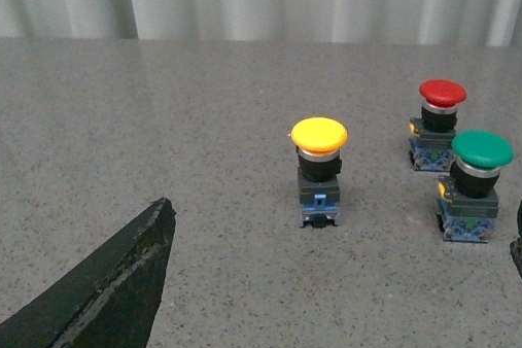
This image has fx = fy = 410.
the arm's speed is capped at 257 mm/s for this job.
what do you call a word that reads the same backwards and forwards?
it's called a palindrome.
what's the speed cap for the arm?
257 mm/s
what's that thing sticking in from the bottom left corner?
it's a dark, ridged gripper finger.
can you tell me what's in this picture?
a few small dark devices with round colored tops are standing on a speckled grey surface, with dark gripper fingers showing at the edges.
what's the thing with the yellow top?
it's a push button mounted on a small dark base.
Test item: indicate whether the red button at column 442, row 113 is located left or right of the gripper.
Right
